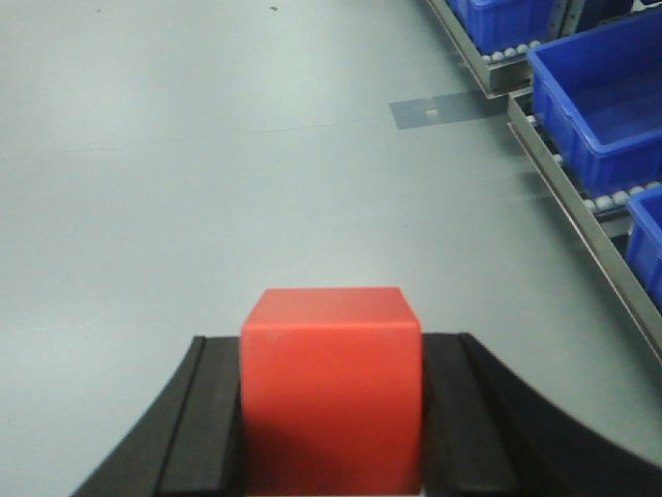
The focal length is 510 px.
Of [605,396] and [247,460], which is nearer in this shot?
[247,460]

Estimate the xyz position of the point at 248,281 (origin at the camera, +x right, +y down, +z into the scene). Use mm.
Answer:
(-211, 128, 1322)

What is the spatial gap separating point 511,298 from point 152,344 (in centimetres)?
87.0

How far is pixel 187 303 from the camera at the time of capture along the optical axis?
50.30 inches

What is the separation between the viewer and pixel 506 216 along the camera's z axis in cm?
141.4

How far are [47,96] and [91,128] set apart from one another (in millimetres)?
307

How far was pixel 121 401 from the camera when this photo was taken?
113.8 cm

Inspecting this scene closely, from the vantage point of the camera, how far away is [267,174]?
4.978 ft

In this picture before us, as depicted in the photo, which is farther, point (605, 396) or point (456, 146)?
point (456, 146)

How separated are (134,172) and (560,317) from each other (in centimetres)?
121.5

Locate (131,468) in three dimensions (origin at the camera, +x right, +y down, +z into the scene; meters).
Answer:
(-0.029, 0.035, 0.075)

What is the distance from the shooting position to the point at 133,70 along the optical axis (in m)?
1.839

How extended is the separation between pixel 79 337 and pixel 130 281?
0.175 metres

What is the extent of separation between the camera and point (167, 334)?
1.229m

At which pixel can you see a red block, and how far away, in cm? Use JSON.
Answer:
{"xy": [331, 384], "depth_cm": 9.4}

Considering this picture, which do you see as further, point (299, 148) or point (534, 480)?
point (299, 148)

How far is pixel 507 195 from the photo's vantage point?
1461mm

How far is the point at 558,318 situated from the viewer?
1204 mm
